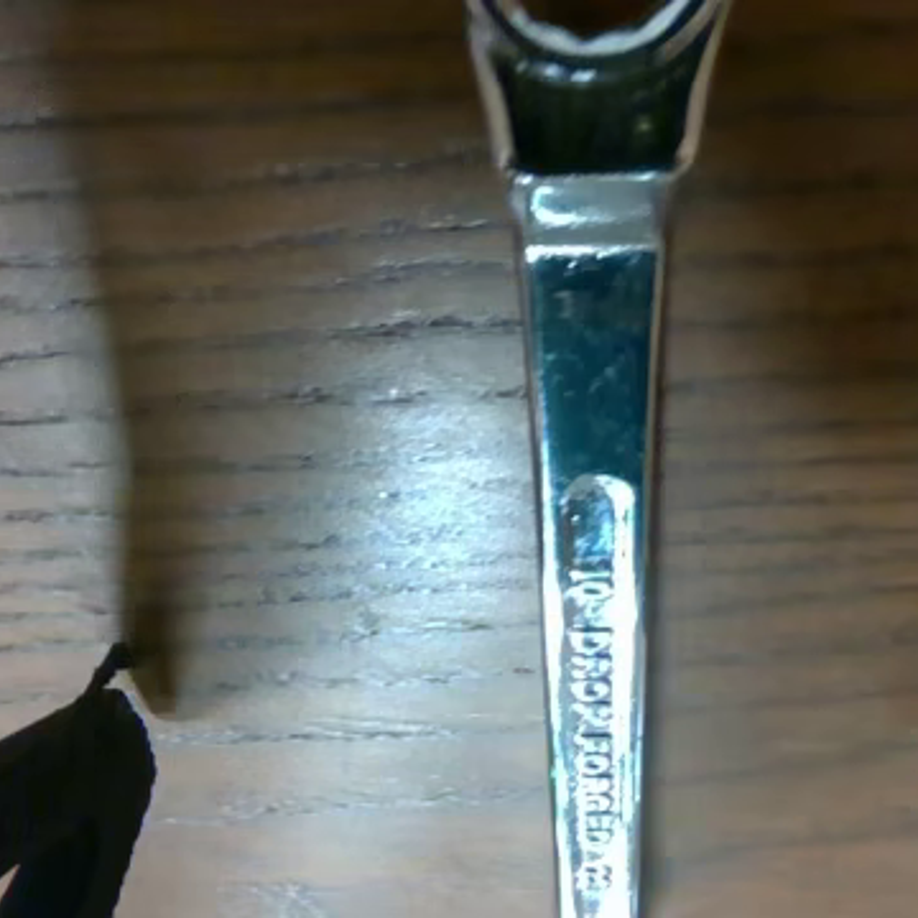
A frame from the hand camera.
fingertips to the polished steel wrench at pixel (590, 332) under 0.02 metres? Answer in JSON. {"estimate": false}
